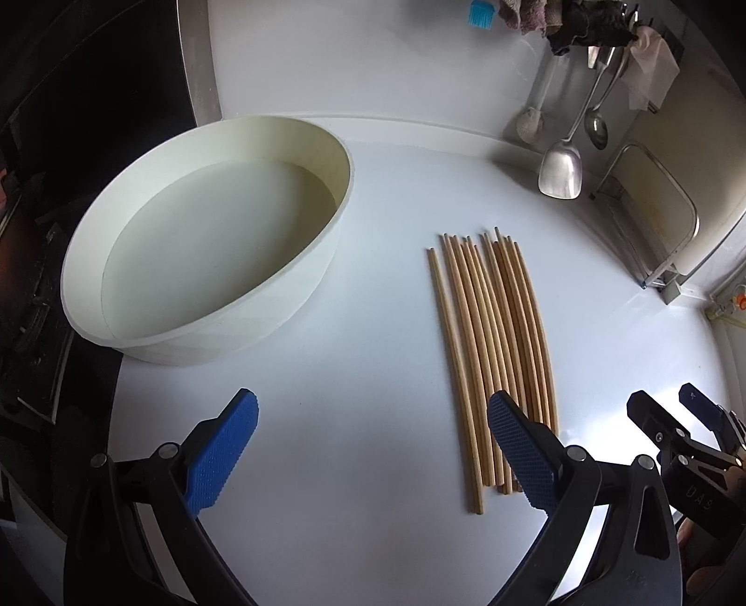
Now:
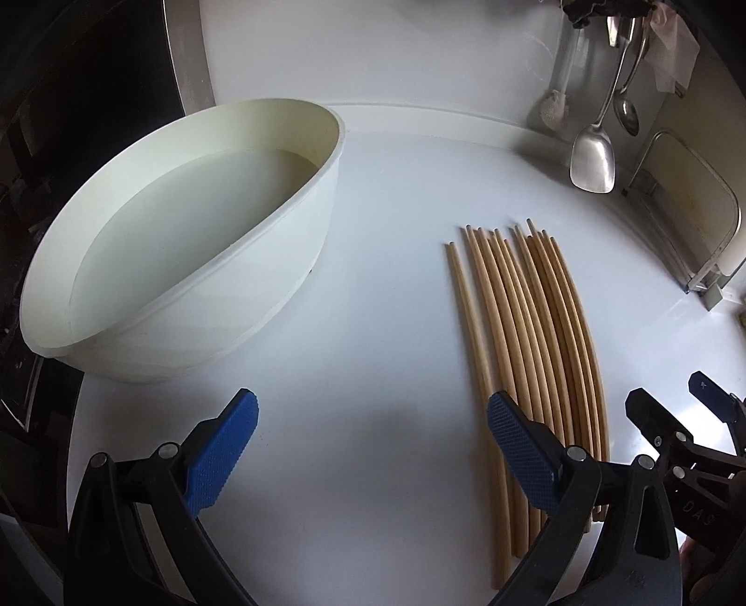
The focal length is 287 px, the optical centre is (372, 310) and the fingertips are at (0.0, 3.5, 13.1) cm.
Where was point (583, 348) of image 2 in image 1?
[536, 341]
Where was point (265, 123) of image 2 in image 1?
[273, 138]
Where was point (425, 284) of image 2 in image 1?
[411, 287]
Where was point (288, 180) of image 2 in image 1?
[300, 195]
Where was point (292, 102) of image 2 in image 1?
[299, 123]
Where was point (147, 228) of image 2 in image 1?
[172, 232]
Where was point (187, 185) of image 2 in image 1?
[205, 192]
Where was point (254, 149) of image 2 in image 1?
[264, 160]
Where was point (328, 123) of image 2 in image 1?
[334, 147]
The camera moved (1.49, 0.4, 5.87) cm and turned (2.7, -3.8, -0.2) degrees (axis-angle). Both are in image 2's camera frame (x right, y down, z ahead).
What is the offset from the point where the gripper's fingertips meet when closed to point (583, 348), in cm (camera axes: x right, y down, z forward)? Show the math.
In image 1: (536, 341)
Lens distortion: too large to triangulate
Depth by eye ≈ 16.0 cm
Right of the camera ≈ 14.7 cm
Down from the camera ≈ 2.7 cm
From the fingertips = (right, down, depth) - fingertips = (14.7, 2.7, 16.0) - (0.0, 3.5, 13.1) = (14.7, -0.8, 2.9) cm
If I closed now, would that point be between the fingertips? no
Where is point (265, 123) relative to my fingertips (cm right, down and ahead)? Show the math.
In image 1: (273, 138)
Lens distortion: too large to triangulate
Depth by eye ≈ 22.5 cm
Right of the camera ≈ -10.7 cm
Down from the camera ≈ -18.6 cm
From the fingertips = (right, down, depth) - fingertips = (-10.7, -18.6, 22.5) - (0.0, 3.5, 13.1) = (-10.7, -22.1, 9.4) cm
If I closed now, would that point be between the fingertips? no
